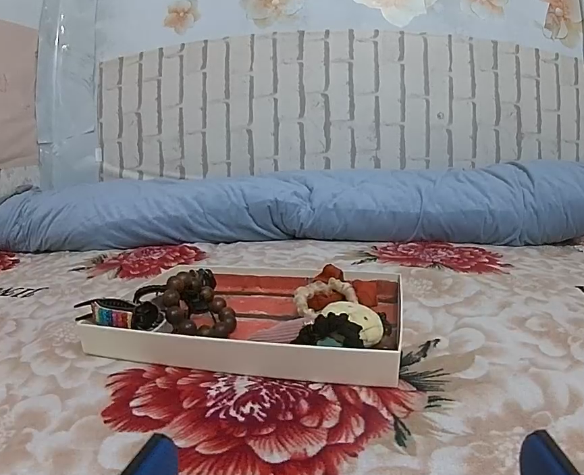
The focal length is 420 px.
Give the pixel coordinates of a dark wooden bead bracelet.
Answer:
(197,303)

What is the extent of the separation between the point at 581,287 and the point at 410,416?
46.0 centimetres

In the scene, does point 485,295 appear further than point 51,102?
No

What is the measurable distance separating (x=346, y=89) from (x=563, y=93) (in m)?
0.77

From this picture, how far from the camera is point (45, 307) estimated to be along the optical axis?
556mm

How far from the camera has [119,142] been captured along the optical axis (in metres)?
1.39

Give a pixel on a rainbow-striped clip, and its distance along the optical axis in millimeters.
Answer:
(113,315), 391 millimeters

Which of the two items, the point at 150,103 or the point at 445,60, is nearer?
the point at 445,60

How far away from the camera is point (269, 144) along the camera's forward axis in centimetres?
134.3

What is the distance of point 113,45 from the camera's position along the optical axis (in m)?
1.33

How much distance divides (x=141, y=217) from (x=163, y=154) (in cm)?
49.4

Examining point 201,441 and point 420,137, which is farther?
point 420,137

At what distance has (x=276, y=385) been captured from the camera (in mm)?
333

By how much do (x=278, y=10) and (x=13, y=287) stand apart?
113.1 cm

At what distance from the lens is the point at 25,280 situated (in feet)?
2.40

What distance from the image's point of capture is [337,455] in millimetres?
241

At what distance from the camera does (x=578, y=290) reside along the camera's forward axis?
530 mm

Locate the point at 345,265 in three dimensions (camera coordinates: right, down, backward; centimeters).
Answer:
(9.1, 4.8, -70.8)

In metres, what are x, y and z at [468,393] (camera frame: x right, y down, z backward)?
(0.142, 0.124, -0.298)
